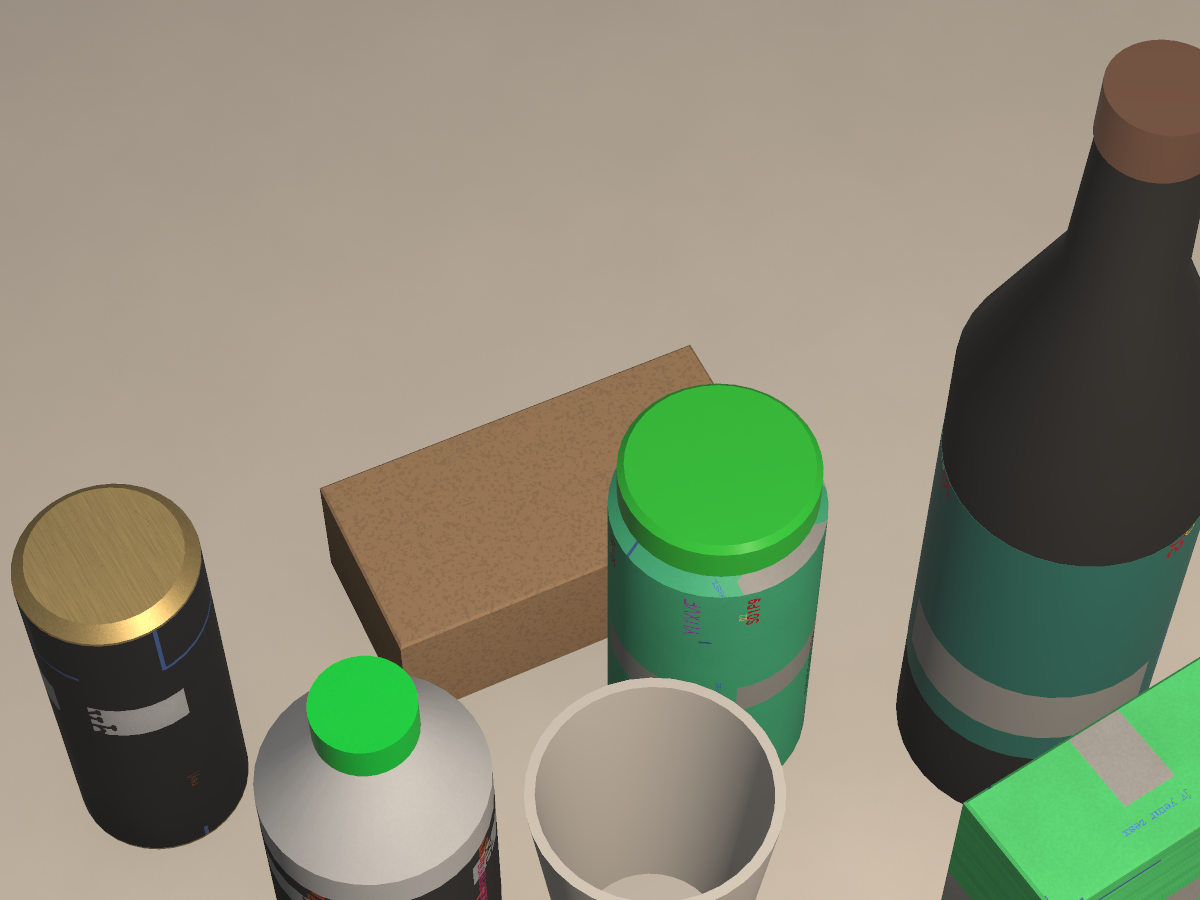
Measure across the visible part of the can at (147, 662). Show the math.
Physical span ≈ 5.2 cm
Opposite edges: (46, 688), (222, 644)
Span in pixels = √((222 − 46)² + (688 − 644)²) = 181 px
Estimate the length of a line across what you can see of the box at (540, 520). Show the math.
Physical span ≈ 7.9 cm
Opposite edges: (501, 418), (588, 644)
Span in pixels = √((588 − 501)² + (644 − 418)²) = 242 px
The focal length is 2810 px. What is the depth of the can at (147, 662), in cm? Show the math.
Depth = focal length × physical span / span in pixels = 2810 × 5.2 / 181 = 80.7 cm
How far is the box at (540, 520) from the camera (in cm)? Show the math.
Depth = focal length × physical span / span in pixels = 2810 × 7.9 / 242 = 91.7 cm
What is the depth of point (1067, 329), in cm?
71.1
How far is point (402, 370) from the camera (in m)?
0.98
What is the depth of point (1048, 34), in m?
1.07
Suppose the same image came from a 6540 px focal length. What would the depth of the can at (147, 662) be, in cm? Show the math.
Depth = focal length × physical span / span in pixels = 6540 × 5.2 / 181 = 187.9 cm
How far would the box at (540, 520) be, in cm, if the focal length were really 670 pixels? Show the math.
Depth = focal length × physical span / span in pixels = 670 × 7.9 / 242 = 21.9 cm
